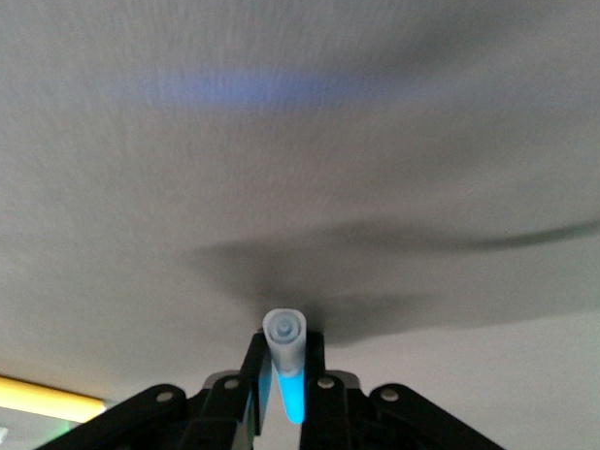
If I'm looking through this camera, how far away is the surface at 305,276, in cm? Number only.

11.6

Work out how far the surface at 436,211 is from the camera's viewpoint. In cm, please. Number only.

8.9

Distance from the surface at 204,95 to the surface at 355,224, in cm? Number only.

4.7

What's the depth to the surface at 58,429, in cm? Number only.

36.6

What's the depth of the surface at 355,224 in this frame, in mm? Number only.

94

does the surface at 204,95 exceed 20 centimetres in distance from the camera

no

